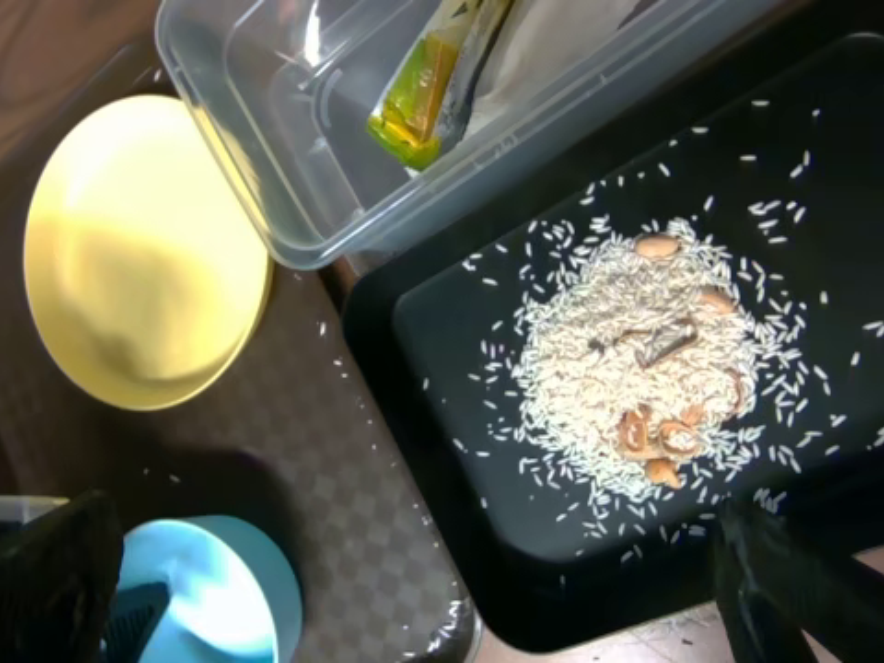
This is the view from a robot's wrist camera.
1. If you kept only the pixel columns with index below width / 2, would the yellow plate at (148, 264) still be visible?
yes
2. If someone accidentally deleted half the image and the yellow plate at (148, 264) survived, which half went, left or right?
right
